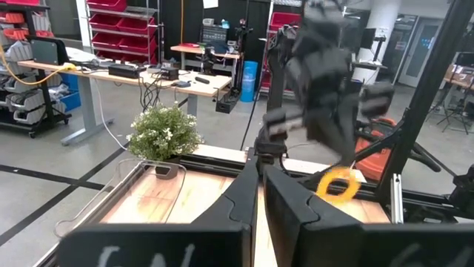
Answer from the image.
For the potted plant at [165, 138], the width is 17.4 cm.
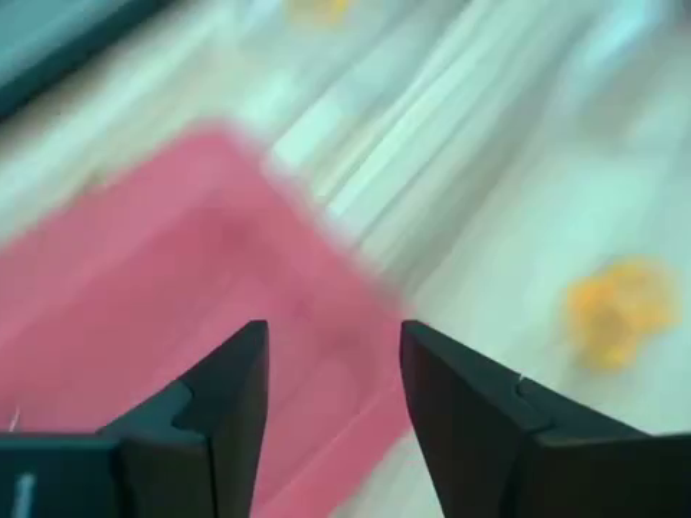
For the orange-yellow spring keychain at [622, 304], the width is 5.6 cm.
